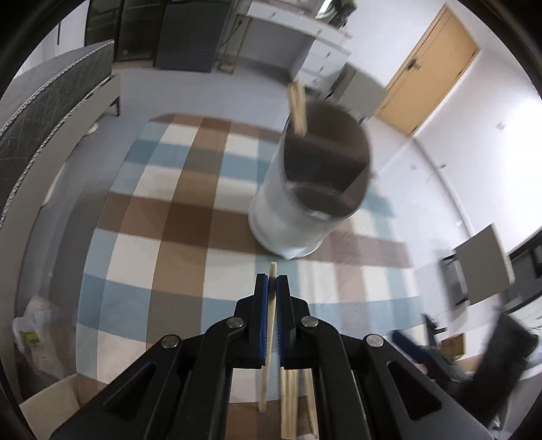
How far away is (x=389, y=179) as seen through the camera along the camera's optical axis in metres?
1.31

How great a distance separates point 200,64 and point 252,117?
2.617ft

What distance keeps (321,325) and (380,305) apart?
0.999 feet

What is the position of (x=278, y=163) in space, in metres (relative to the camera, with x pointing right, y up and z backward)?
(0.008, 0.065, -0.194)

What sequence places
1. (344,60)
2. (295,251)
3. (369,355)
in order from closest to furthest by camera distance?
(369,355) < (295,251) < (344,60)

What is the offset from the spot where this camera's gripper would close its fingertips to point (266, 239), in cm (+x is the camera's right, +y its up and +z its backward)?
(-0.5, 2.4, -13.9)

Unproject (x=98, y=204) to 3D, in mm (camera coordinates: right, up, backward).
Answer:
(-596, 90, -538)

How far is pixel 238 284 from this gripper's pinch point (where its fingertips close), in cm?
13.1

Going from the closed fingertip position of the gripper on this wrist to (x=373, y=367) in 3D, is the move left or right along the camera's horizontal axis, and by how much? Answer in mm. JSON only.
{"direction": "right", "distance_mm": 34}

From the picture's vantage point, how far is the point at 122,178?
10.21 inches

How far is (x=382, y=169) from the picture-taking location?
53.20 inches

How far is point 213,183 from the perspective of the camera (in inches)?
12.36

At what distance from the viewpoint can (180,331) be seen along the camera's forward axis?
0.654 ft

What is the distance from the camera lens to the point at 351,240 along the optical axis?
0.36 m

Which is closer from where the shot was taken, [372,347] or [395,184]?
[372,347]

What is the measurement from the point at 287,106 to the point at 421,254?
1358 millimetres

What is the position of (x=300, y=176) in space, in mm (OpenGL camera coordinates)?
(35, 63, -237)

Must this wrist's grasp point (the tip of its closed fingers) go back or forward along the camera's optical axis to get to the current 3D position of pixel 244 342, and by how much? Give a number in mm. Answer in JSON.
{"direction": "back", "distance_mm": 60}

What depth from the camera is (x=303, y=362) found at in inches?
2.58

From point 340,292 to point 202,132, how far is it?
1.259 feet

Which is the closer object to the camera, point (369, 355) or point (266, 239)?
point (369, 355)

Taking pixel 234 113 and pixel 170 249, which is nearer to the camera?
pixel 170 249

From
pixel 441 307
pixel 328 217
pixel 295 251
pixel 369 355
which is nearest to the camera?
pixel 369 355

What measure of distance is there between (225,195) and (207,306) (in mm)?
165

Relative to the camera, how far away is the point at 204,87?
112.9cm

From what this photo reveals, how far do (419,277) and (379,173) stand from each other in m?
0.76

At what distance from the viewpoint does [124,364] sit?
0.15 m
